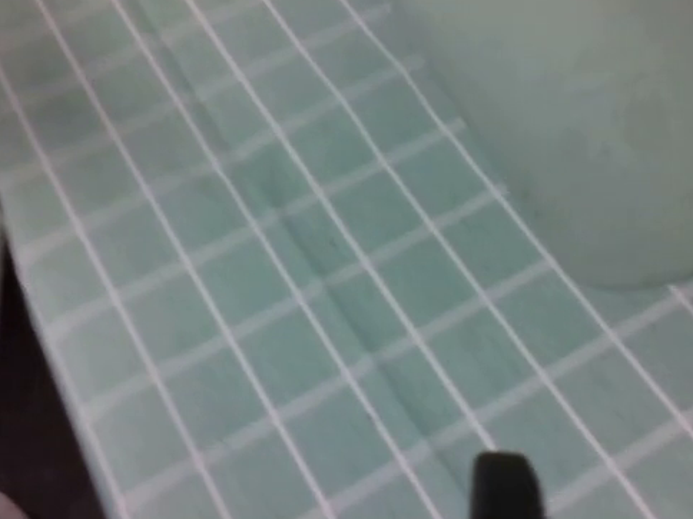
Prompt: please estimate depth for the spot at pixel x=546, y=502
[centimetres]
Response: roughly 36.1 centimetres

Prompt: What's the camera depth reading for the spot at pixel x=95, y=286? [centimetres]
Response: roughly 43.0 centimetres

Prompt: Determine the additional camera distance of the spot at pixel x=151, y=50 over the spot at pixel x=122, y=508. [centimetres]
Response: roughly 12.8 centimetres

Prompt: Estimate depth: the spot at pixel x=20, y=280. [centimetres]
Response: roughly 44.4 centimetres

